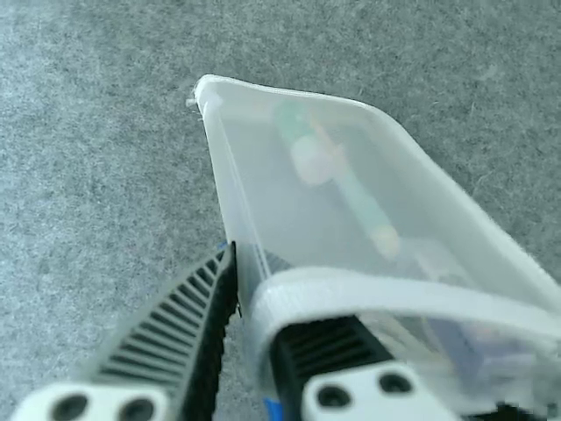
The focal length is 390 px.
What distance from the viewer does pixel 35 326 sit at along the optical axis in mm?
241

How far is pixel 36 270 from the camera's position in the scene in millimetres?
243

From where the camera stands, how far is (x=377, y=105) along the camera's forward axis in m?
0.272

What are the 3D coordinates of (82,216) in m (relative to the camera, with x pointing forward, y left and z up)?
(0.248, 0.123, -0.002)

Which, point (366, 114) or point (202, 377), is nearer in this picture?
point (202, 377)

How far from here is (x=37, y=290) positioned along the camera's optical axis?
242 millimetres

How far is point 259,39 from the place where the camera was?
0.268 m

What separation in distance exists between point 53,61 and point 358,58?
20.0 centimetres

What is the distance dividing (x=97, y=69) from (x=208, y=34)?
0.246ft

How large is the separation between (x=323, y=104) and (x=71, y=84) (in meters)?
0.160

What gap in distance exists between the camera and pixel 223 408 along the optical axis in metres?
0.250

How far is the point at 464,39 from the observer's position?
28.1 centimetres

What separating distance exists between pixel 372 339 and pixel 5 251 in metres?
0.251

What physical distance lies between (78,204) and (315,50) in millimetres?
185

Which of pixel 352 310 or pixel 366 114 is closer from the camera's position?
pixel 352 310

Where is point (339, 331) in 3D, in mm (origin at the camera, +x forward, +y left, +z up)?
(75, -11, -23)

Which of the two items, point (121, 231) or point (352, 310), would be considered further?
point (121, 231)

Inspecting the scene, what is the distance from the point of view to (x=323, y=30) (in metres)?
0.273

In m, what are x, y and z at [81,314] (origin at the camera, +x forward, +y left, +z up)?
(0.244, 0.122, -0.062)

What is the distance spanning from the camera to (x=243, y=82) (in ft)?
0.839

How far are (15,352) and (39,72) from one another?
0.572 feet
